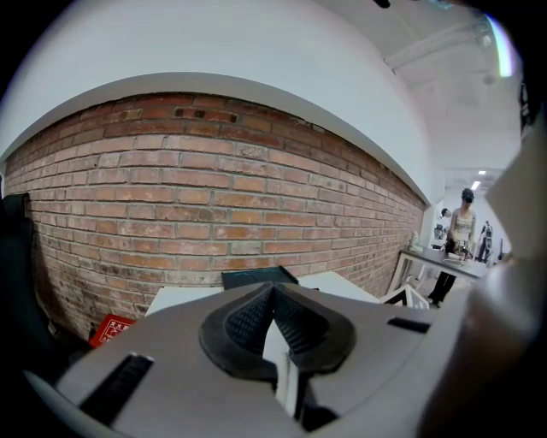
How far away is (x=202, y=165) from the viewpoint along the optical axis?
1.240ft

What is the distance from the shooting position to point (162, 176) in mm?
335

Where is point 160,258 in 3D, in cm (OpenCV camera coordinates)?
(-40.2, 14.1, 36.0)

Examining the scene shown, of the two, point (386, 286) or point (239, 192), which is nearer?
point (239, 192)

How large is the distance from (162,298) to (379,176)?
1.299 m

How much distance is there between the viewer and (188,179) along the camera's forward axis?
0.368 meters

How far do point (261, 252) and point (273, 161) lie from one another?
1.157 ft

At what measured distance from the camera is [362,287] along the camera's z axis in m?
0.838

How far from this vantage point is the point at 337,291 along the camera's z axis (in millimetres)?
484

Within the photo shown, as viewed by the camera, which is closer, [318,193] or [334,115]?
[334,115]

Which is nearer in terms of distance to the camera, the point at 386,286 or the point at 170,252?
the point at 170,252

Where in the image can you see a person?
(463, 228)

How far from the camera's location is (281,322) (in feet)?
0.295

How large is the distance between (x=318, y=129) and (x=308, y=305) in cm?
66.3

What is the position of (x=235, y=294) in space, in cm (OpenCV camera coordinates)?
(-2.7, 5.4, 8.3)

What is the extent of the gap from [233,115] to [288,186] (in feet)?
1.118

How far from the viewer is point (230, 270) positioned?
0.458m

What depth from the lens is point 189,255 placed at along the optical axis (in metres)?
0.398

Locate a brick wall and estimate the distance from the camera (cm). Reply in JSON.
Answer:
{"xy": [206, 205], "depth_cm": 40.0}
